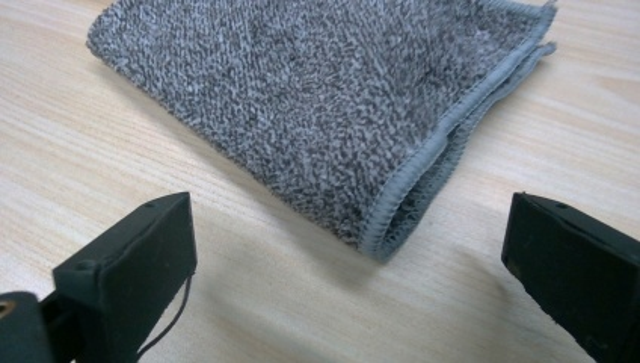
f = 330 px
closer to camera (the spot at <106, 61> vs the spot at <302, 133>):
the spot at <302, 133>
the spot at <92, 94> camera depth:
144 mm
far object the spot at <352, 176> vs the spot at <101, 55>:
the spot at <101, 55>
